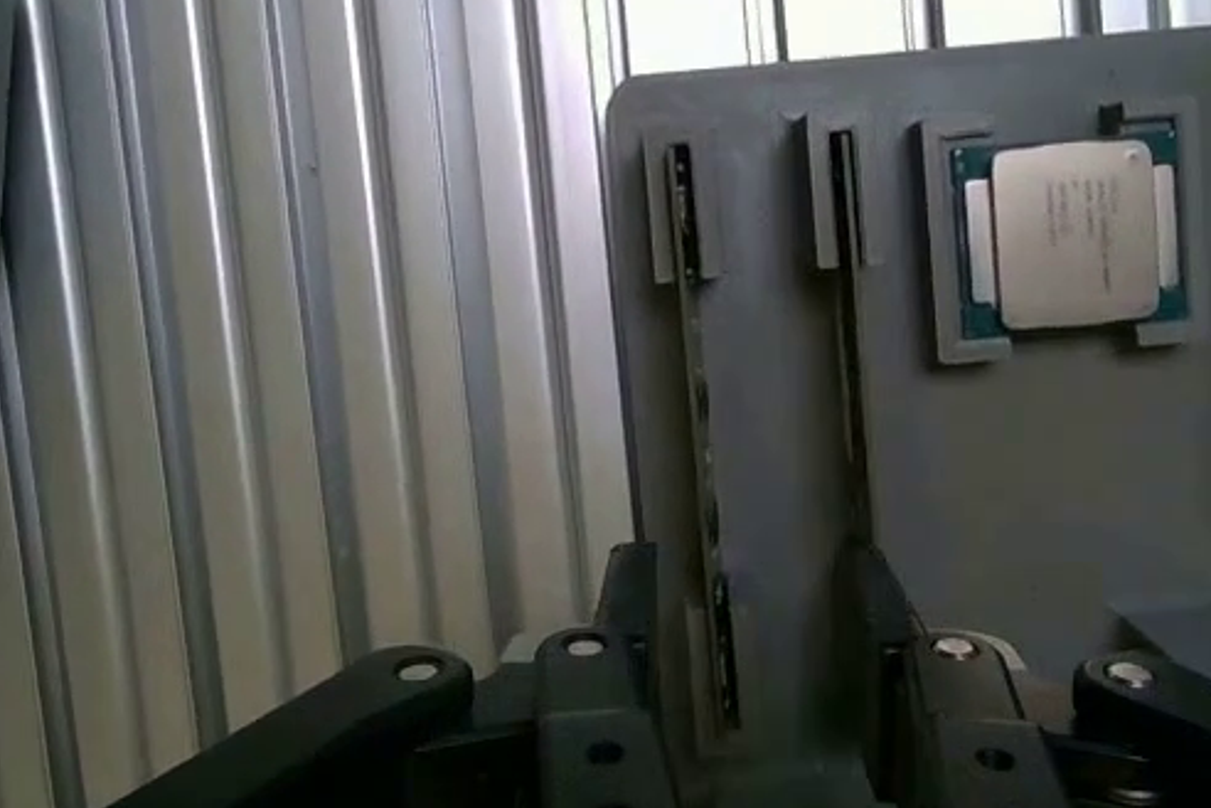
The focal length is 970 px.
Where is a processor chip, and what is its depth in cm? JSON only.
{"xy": [1081, 259], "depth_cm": 22.3}
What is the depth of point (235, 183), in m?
0.245
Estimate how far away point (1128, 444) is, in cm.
24.0
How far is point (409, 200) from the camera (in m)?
0.244
